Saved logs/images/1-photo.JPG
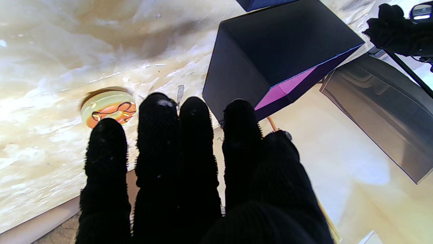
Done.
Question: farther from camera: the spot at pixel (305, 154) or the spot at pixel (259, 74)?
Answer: spot at pixel (305, 154)

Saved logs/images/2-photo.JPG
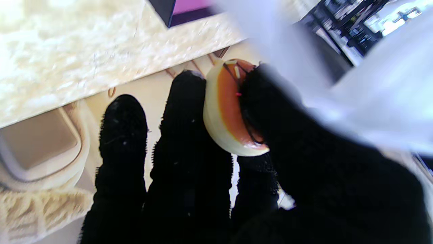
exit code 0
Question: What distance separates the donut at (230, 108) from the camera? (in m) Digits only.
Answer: 0.086

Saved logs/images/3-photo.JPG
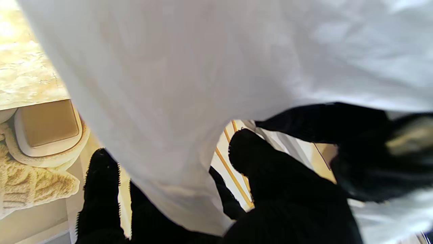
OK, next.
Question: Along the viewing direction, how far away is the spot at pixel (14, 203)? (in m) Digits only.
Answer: 0.281

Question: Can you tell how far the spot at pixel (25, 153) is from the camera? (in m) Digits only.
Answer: 0.313

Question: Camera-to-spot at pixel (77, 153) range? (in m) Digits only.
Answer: 0.358

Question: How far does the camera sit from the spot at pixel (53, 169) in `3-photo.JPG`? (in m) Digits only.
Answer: 0.326

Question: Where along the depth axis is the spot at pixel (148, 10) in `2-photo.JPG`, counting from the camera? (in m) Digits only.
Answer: 0.276

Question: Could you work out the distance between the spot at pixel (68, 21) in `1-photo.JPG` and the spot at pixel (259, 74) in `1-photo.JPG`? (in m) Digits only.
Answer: 0.127

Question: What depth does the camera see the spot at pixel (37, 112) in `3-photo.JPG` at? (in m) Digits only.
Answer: 0.355

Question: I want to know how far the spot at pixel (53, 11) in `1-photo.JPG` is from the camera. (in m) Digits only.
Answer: 0.093

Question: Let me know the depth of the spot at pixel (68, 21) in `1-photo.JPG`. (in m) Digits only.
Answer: 0.101

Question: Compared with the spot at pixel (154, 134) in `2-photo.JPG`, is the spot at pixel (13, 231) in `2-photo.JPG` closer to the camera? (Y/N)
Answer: Y

